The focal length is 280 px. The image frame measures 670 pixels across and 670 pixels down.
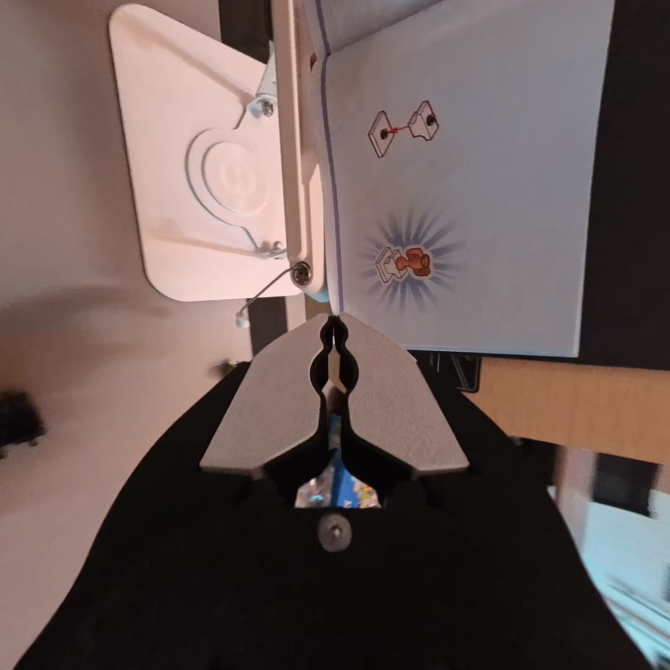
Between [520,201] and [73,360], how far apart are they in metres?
0.304

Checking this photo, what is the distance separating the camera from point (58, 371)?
0.702 ft

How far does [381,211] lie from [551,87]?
6.7cm

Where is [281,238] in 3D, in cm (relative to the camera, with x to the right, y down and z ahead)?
(-5.8, -10.6, 30.8)

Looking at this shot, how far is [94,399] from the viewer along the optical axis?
229 mm

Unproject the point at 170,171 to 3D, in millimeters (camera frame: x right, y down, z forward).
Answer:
(-140, -140, 240)

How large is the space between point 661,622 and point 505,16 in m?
5.785

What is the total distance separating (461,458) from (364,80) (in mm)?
146

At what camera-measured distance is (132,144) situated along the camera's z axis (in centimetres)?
22.2

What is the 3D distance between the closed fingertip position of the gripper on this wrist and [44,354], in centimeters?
22.6

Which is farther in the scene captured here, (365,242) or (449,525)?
(365,242)

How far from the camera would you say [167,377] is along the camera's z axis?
261 millimetres

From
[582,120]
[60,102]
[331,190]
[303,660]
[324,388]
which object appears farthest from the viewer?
[324,388]

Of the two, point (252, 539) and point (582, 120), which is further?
point (582, 120)

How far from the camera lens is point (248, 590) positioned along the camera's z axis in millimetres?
43

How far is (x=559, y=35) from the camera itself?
90 mm

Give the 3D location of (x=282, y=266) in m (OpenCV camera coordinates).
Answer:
(-0.059, -0.077, 0.316)

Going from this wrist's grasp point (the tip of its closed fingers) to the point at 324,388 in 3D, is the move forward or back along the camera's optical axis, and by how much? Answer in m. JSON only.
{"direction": "forward", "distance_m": 0.237}

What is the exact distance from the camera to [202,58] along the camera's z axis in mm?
245

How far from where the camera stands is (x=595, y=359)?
10.6 centimetres

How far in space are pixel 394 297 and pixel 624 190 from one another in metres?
0.084

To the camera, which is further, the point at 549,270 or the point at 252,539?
the point at 549,270

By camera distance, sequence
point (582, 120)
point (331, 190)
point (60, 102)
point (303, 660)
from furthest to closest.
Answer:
point (60, 102)
point (331, 190)
point (582, 120)
point (303, 660)

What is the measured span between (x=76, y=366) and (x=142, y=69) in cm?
23.9

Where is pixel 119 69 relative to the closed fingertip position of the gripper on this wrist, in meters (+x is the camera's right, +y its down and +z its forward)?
(-0.162, -0.192, 0.068)

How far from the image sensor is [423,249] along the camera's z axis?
122 millimetres

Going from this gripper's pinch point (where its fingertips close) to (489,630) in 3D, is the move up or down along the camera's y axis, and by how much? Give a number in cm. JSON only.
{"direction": "down", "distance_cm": 5.0}
